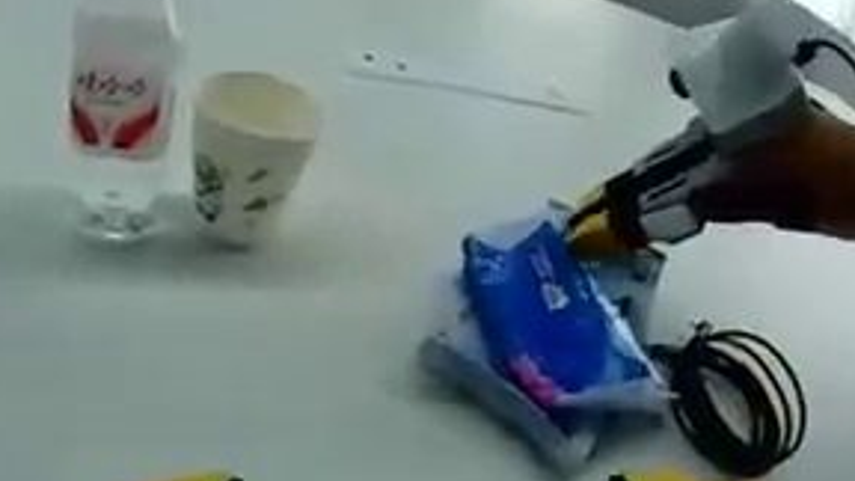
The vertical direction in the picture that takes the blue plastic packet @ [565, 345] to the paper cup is up.
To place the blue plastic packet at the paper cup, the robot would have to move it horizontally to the left in the image.
